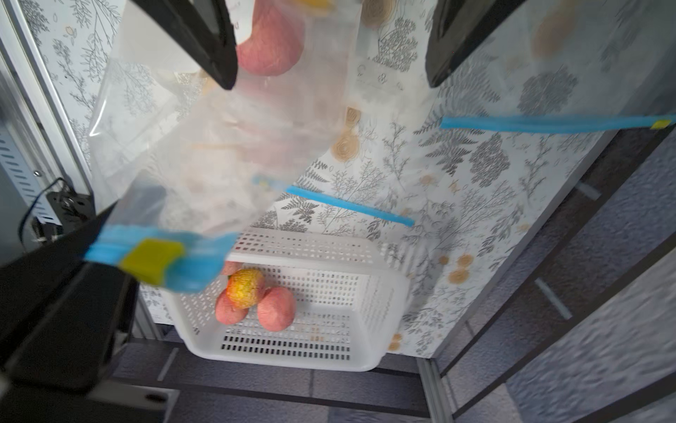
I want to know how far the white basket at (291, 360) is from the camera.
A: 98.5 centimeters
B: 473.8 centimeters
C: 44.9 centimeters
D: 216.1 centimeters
C: 44.9 centimeters
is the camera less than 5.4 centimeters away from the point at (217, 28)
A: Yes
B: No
B: No
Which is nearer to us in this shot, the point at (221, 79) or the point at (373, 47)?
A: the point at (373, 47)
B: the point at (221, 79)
B: the point at (221, 79)
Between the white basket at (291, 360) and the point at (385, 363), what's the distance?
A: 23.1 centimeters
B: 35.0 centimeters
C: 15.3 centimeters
B: 35.0 centimeters
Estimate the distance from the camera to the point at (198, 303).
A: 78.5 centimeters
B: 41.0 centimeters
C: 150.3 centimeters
B: 41.0 centimeters
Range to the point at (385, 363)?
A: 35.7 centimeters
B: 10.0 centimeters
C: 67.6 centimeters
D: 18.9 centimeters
C: 67.6 centimeters
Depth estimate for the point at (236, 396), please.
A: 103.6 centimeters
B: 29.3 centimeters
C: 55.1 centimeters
C: 55.1 centimeters
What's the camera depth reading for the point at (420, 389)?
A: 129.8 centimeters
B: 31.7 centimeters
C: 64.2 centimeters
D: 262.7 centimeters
C: 64.2 centimeters
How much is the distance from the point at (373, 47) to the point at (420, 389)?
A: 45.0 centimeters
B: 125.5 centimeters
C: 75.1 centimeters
C: 75.1 centimeters
